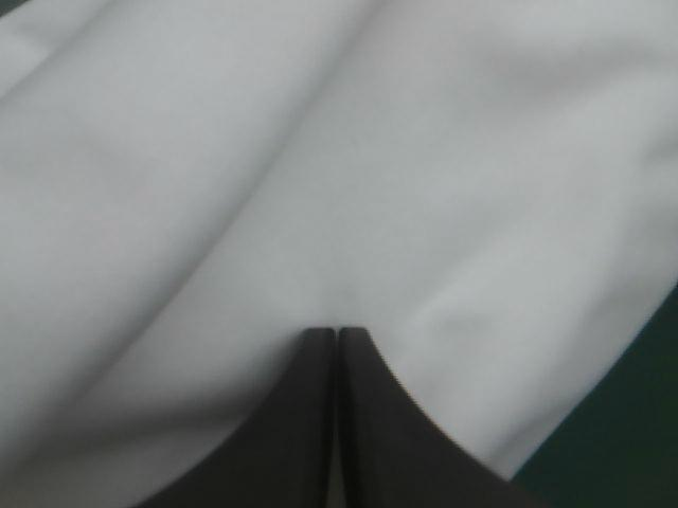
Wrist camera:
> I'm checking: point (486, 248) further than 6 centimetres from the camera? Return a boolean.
True
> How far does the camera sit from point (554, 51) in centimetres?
14
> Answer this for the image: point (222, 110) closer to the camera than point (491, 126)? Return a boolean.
True
